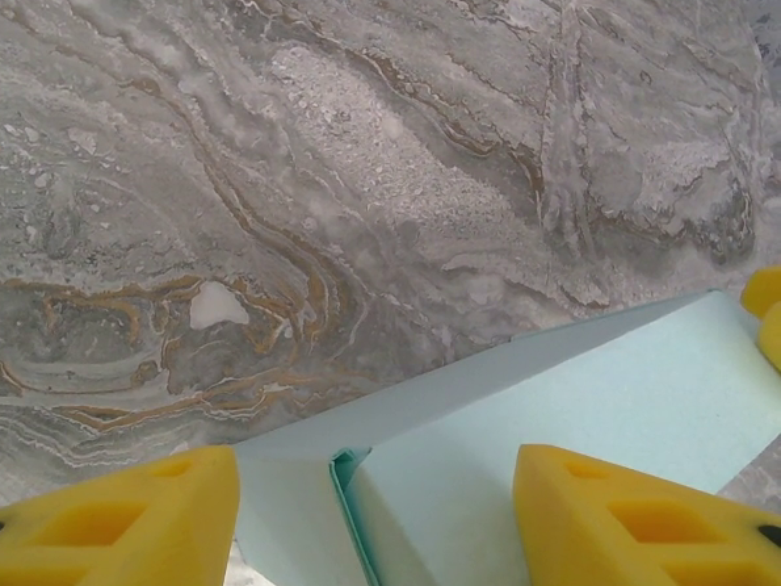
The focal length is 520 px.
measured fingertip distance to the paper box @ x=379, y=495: 0.3 inches
